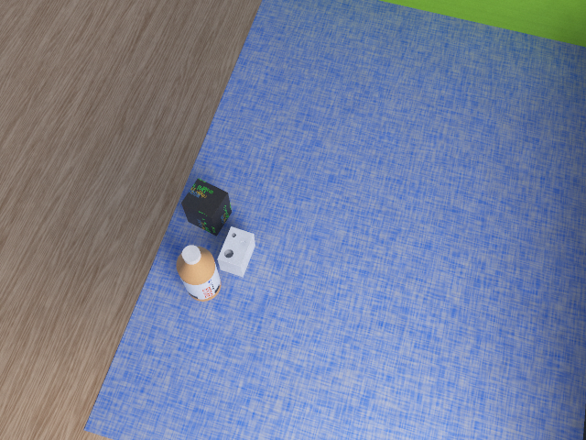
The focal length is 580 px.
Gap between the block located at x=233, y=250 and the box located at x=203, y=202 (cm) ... 3.2
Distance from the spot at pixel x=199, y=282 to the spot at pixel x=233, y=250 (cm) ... 10.7
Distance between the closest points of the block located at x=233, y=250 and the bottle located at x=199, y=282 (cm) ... 1.0
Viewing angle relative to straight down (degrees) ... 24
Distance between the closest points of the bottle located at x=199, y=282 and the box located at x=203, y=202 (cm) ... 7.0
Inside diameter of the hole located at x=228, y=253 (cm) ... 1.7
